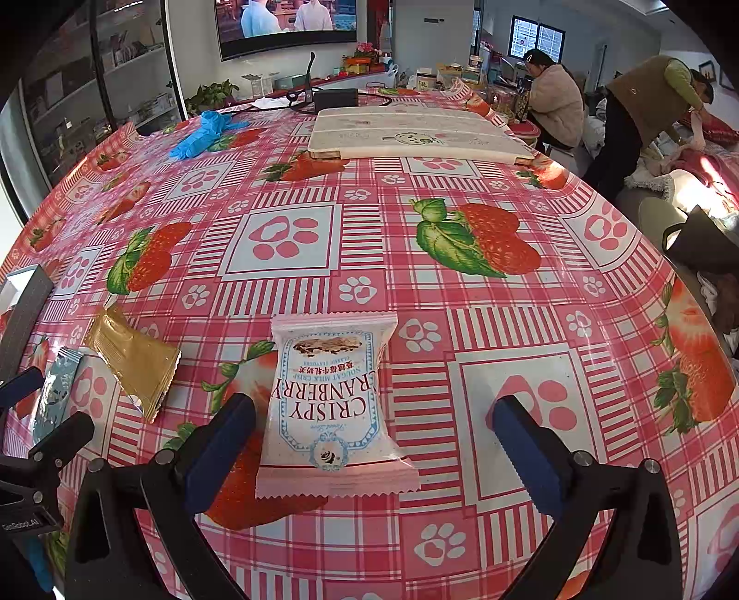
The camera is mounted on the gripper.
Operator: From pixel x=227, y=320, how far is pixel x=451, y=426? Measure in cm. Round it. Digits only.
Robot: 12
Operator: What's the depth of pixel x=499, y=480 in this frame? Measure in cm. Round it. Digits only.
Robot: 9
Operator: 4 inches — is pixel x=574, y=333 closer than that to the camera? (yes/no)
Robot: No.
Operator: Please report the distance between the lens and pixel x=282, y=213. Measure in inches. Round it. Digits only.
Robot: 7
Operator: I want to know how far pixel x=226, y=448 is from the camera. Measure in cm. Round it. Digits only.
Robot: 8
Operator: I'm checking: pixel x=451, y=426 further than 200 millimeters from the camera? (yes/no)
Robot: No.
